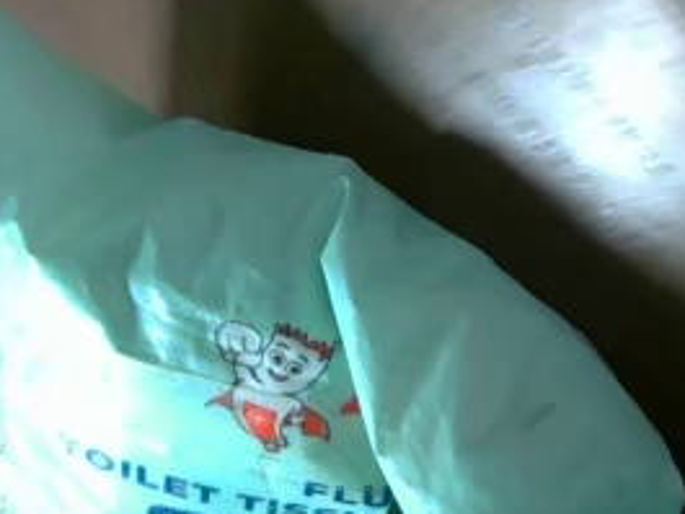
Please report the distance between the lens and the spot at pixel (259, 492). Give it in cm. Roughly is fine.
Roughly 9 cm.

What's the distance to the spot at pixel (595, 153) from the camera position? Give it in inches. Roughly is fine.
About 3 in.

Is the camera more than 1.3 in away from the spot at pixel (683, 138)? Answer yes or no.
Yes

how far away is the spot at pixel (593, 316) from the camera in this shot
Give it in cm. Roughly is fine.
Looks like 9 cm.

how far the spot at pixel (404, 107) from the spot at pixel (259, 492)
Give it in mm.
It's about 45 mm.

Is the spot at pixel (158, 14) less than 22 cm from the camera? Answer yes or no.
Yes

